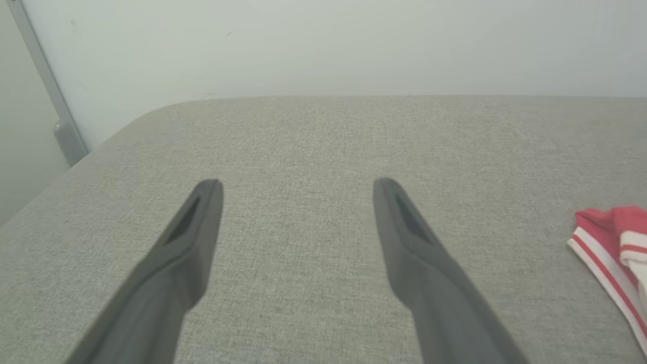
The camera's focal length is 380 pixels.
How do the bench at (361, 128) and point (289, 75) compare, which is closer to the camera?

the bench at (361, 128)

